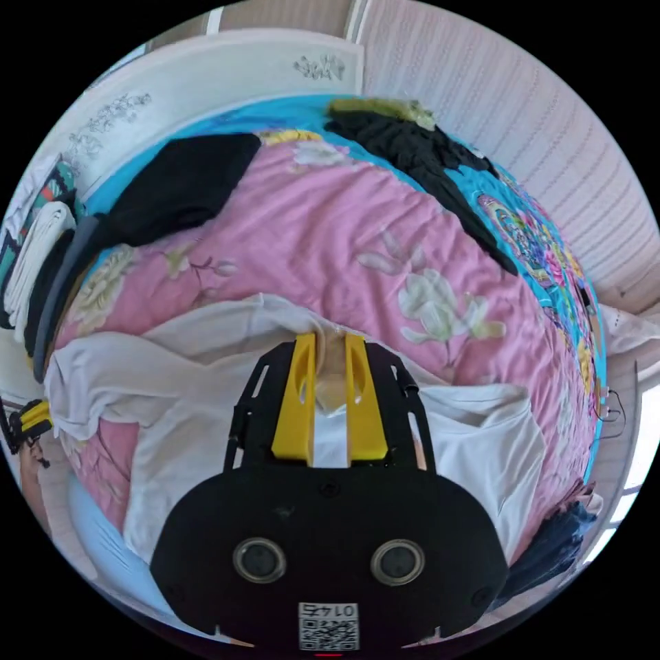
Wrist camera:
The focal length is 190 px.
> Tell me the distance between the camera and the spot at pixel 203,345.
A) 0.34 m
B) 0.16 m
B) 0.16 m
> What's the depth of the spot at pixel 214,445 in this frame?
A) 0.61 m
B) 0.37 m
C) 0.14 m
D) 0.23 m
C) 0.14 m
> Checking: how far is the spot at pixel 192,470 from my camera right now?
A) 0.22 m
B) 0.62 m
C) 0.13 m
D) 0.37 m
C) 0.13 m
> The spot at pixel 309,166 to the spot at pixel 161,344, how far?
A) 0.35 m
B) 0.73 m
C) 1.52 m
A) 0.35 m
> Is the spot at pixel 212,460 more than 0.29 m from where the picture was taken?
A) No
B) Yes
A) No
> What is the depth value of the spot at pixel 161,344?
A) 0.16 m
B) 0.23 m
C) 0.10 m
A) 0.16 m
